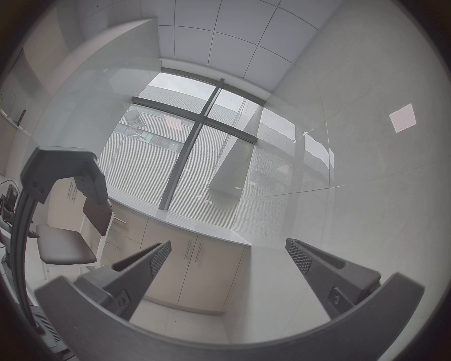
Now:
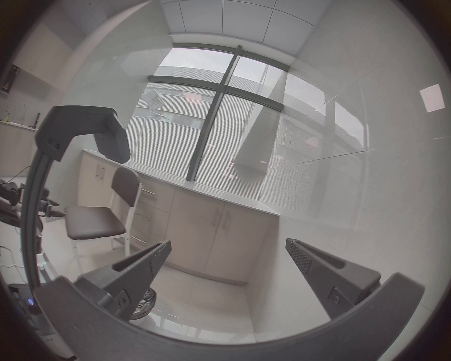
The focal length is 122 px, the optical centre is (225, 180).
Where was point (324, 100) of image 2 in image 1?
[294, 136]
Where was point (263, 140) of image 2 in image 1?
[237, 169]
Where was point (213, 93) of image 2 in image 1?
[193, 122]
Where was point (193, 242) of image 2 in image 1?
[166, 272]
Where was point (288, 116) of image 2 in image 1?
[261, 149]
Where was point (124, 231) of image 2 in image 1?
[94, 260]
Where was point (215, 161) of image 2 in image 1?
[189, 189]
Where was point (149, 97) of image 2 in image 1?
[130, 115]
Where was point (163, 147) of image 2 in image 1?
[138, 170]
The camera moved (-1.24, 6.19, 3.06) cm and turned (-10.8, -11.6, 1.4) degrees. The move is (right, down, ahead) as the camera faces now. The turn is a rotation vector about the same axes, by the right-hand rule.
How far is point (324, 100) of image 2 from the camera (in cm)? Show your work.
In image 1: (294, 136)
Lens distortion: too large to triangulate
Depth: about 59.4 cm
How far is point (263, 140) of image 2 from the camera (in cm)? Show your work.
In image 1: (237, 169)
Lens distortion: small
Without the rotation = (237, 169) rotated by (10.8, 11.6, -1.4) degrees = (263, 143)
Disparity in y = 143 - 140 = 3 px, too small to triangulate
Depth: about 144.9 cm
